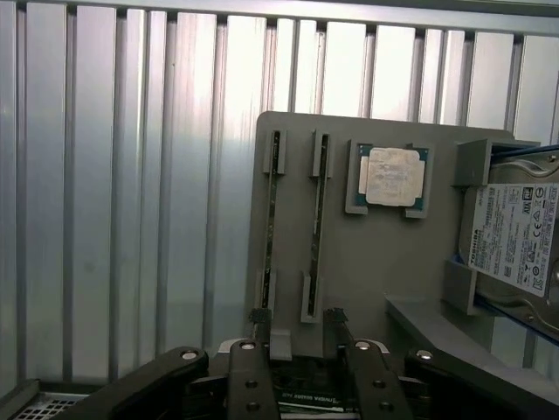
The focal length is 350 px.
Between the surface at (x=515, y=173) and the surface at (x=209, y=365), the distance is 213 millimetres.
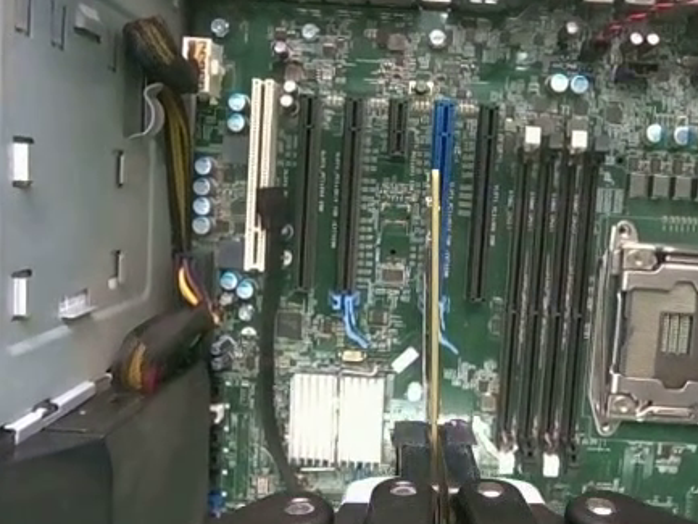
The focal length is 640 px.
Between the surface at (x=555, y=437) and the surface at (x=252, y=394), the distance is 146 millimetres.
